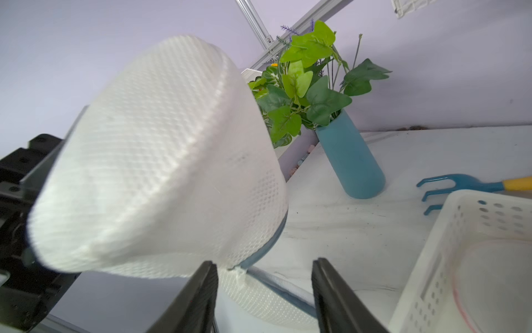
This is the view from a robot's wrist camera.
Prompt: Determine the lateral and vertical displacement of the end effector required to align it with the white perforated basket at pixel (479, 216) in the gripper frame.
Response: Move 32 centimetres to the right and 10 centimetres down.

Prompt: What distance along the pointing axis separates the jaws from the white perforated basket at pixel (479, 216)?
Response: 15 centimetres forward.

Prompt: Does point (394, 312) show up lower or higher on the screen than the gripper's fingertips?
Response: Point (394, 312) is lower in the photo.

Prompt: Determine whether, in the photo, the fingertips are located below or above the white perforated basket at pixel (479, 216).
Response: The fingertips appear below the white perforated basket at pixel (479, 216) in the photo.

